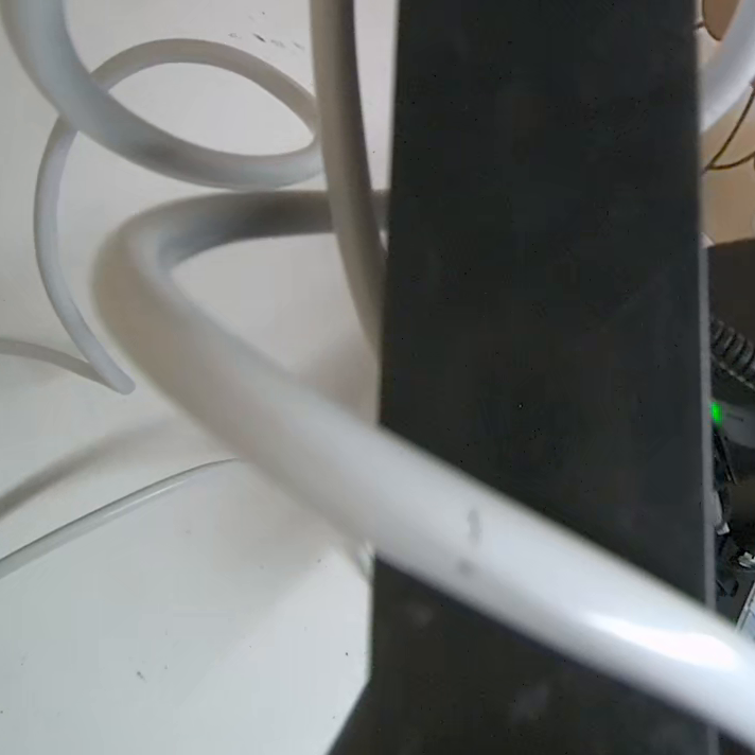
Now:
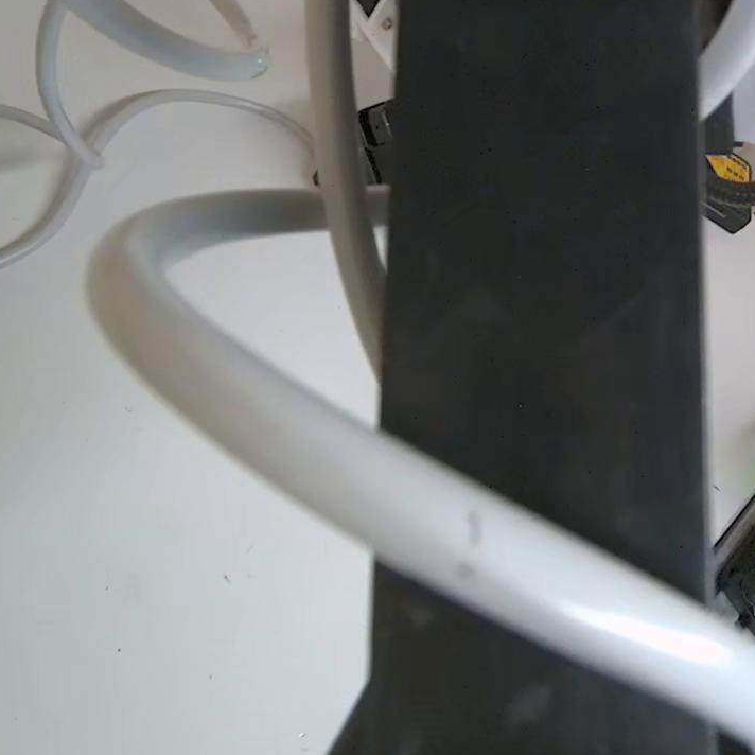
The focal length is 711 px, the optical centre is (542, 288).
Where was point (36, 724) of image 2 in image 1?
out of view
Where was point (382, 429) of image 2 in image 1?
on the gripper
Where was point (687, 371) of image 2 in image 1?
on the gripper
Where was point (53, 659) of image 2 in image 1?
out of view
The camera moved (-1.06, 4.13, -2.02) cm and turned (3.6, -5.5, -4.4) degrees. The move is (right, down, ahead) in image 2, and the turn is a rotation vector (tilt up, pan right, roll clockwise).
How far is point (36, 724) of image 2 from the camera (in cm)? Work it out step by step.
In image 1: out of view, so can't triangulate
Depth by eye ≈ 31.4 cm
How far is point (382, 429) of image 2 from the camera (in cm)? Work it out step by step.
In image 1: it moves with the camera, so can't triangulate
Depth by eye ≈ 6.7 cm
